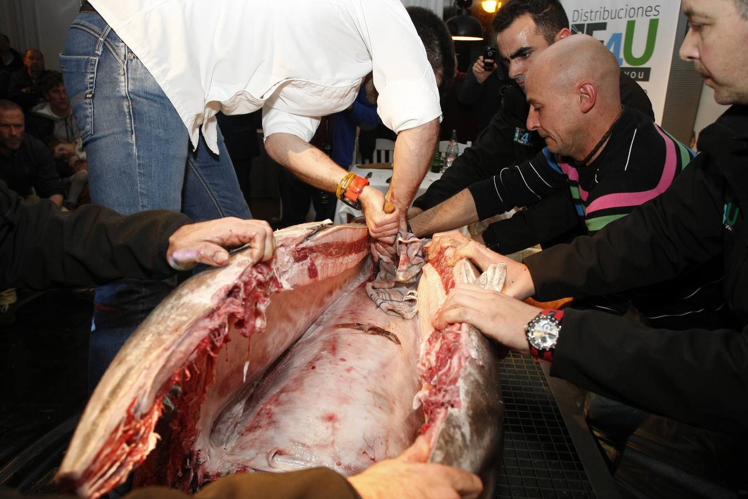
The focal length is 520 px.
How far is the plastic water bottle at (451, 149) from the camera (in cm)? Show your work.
Edge pixels: (456, 130), (444, 170)
Actual size ≈ 38.2 cm
Size in pixels = sqrt((456 - 444)^2 + (170 - 130)^2) = 42 px
Depth = focal length * actual size / size in pixels = 520 * 38.2 / 42 = 473.0 cm
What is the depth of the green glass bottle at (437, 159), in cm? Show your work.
Edge pixels: (439, 148), (432, 172)
Actual size ≈ 22.0 cm
Size in pixels = sqrt((439 - 432)^2 + (172 - 148)^2) = 25 px
Depth = focal length * actual size / size in pixels = 520 * 22.0 / 25 = 457.6 cm
